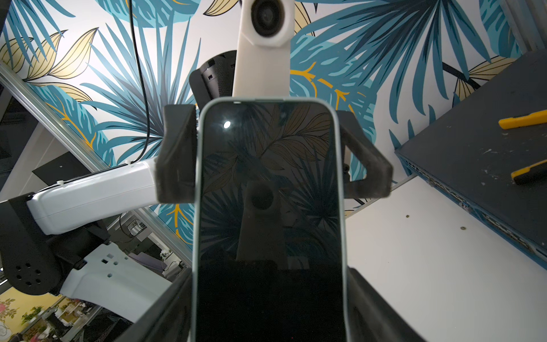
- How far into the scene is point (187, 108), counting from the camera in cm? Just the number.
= 11
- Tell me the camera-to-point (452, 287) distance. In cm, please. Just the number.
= 25
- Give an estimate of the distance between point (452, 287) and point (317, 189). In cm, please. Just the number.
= 30
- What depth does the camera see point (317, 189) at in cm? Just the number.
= 9
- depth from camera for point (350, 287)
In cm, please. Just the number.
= 8
